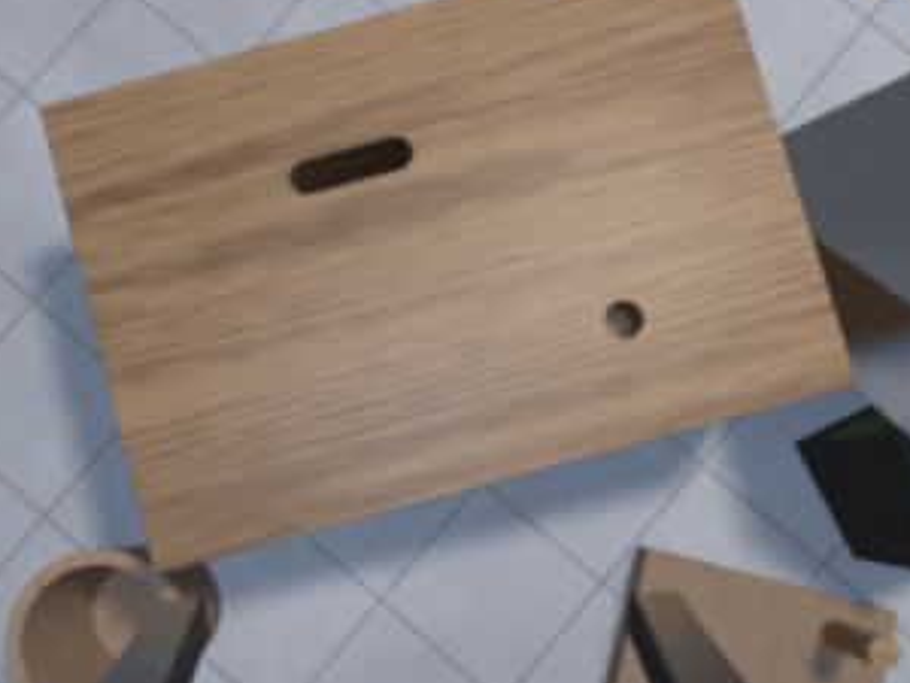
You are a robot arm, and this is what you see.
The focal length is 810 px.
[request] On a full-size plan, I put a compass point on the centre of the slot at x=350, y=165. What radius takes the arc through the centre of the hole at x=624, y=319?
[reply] ~69 millimeters
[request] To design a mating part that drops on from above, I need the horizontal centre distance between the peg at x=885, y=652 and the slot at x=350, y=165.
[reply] ~177 millimeters
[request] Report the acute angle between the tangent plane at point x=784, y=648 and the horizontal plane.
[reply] ~0 degrees
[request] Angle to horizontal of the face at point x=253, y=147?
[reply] ~0 degrees
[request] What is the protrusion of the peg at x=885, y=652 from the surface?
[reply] ~24 millimeters
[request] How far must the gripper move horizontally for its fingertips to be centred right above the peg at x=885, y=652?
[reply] ~125 millimeters
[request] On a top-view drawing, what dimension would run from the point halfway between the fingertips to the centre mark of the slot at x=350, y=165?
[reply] ~89 millimeters
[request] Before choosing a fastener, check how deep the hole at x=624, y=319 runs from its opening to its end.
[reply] ~10 millimeters
